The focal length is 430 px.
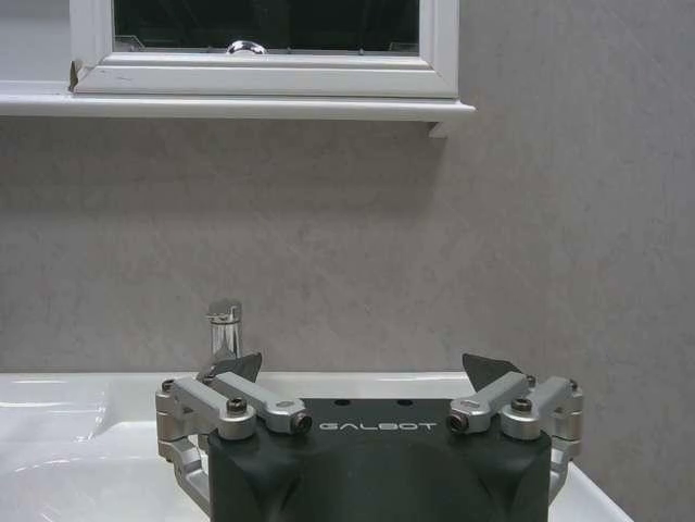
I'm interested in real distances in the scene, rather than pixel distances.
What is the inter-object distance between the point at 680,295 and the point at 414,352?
0.441 metres

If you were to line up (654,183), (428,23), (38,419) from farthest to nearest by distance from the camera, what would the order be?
(654,183)
(38,419)
(428,23)

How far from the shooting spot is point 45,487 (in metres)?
0.513

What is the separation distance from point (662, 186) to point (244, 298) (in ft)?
2.237

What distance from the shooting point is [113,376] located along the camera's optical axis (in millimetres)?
642

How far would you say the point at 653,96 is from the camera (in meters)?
0.656

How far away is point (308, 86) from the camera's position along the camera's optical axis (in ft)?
1.729

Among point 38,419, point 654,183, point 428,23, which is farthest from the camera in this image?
point 654,183

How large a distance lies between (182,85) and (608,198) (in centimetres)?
64.5

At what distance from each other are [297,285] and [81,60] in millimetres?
403

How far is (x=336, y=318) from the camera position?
662mm

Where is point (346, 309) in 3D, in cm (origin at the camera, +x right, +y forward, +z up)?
(0.6, 66.2, -7.0)

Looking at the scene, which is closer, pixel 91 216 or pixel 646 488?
pixel 91 216

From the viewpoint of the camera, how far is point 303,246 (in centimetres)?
65.3

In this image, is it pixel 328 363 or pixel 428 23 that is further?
pixel 328 363

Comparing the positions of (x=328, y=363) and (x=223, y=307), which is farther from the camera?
(x=328, y=363)

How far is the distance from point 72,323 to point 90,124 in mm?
305

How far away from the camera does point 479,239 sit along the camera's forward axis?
662mm

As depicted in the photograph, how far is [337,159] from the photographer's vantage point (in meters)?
0.646

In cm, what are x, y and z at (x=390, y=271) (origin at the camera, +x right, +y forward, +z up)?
(7.4, 66.0, -1.1)

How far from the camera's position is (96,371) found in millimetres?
655

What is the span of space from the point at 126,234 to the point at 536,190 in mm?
637

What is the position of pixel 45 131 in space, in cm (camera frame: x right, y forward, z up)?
(-44.7, 63.0, 20.0)
